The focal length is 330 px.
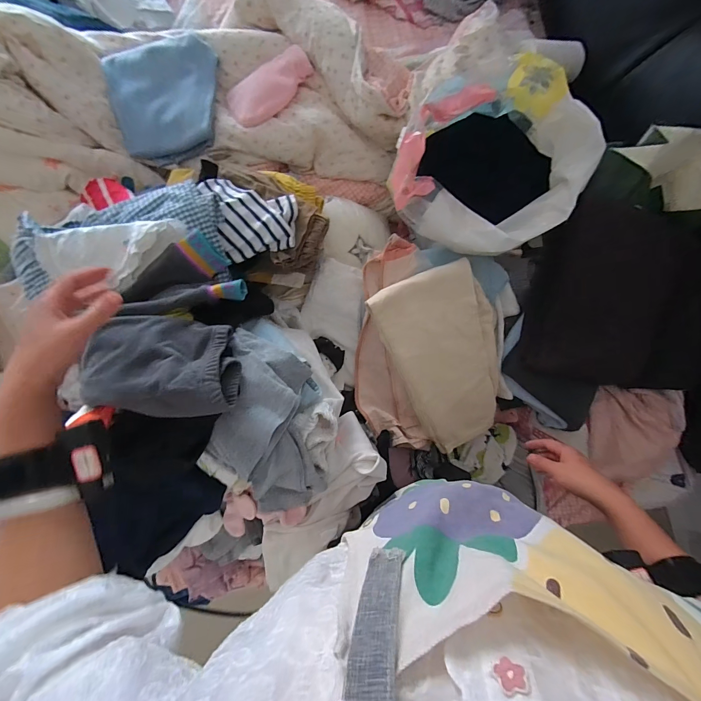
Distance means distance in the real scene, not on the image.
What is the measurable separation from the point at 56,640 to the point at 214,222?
0.54 metres

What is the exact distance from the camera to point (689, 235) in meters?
0.65

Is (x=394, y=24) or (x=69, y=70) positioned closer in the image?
(x=69, y=70)

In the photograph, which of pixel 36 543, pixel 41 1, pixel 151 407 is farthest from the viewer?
pixel 41 1

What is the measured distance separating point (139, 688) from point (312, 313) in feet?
1.85

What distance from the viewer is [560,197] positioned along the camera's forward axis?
0.55 m

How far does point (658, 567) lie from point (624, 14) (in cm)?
103.3

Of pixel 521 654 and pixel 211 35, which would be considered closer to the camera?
pixel 521 654

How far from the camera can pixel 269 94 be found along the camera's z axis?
662 mm

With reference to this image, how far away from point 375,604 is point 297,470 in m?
0.30

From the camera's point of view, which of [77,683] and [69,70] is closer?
[77,683]

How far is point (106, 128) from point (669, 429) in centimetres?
125.8

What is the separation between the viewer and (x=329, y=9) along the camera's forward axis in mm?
660

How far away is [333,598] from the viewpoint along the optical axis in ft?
0.72

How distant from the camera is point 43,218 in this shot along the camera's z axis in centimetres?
69.2

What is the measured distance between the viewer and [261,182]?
0.63 metres

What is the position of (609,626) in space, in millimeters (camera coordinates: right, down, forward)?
(130, 139, 167)

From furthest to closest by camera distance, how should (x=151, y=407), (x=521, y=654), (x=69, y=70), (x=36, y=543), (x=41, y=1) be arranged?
(x=41, y=1)
(x=69, y=70)
(x=151, y=407)
(x=36, y=543)
(x=521, y=654)

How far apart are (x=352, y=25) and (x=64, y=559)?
37.46 inches

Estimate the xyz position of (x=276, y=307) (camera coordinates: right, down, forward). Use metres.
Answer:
(-0.155, -0.091, 0.702)

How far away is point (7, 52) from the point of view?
575mm

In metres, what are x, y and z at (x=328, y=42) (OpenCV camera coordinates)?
(-0.042, -0.596, 0.645)

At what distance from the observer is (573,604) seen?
181 mm
